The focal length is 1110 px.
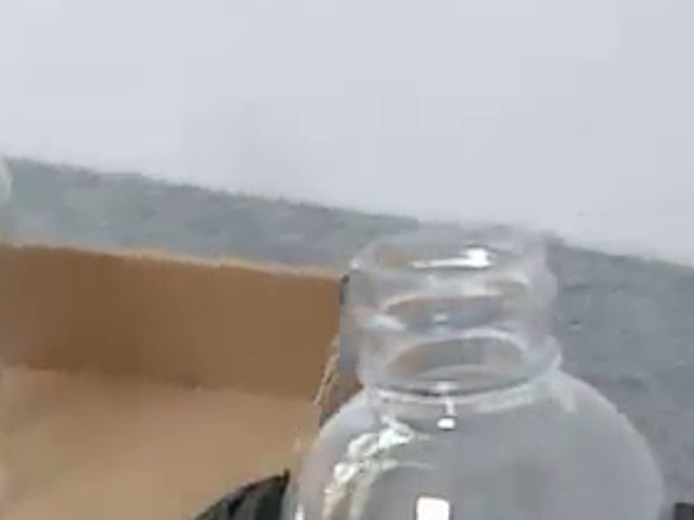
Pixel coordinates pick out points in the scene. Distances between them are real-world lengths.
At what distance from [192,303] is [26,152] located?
236 millimetres

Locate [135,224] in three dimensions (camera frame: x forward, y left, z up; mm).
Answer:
(585, 105, 18)

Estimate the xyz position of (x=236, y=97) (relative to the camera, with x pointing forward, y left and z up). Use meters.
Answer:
(0.566, 0.053, 0.079)

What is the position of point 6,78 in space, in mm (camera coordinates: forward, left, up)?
(594, 166, 90)

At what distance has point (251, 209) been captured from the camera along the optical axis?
0.588 meters

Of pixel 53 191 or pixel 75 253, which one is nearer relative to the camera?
pixel 75 253

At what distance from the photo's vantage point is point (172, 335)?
426 mm

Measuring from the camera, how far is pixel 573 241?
56.2 centimetres

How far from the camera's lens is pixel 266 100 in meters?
0.562

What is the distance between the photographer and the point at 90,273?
423 mm

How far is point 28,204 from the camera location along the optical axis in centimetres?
59.8

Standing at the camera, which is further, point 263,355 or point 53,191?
point 53,191

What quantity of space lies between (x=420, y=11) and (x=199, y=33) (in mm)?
108

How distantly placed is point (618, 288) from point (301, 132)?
6.88 inches

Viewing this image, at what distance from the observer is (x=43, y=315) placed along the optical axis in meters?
0.435

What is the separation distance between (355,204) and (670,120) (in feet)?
0.542

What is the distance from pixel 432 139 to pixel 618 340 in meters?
0.138

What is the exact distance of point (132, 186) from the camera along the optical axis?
1.977ft

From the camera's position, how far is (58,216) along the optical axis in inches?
23.27

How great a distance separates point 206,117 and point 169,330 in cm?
18.0
